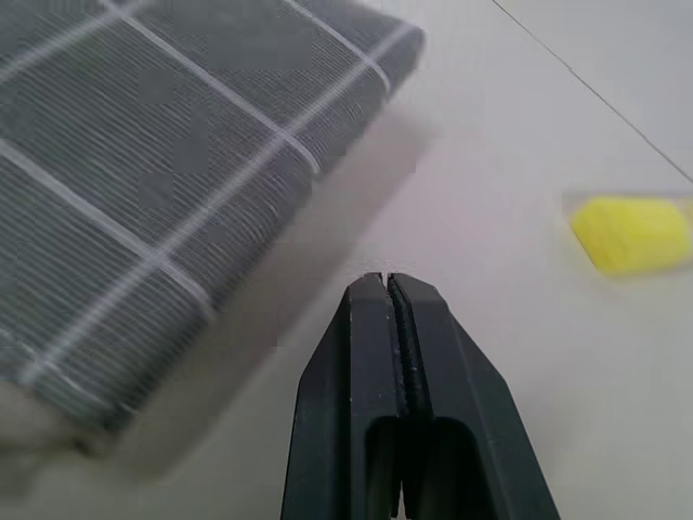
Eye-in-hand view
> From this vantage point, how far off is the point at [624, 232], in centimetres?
Roughly 15.0 cm.
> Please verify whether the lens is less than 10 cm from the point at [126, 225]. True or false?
true
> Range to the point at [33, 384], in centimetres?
Approximately 6.5 cm.
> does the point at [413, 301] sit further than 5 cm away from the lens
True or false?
true
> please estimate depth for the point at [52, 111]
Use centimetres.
Depth: 8.3 cm.
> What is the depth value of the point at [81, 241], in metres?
The camera is 0.074 m from the point at [81, 241].
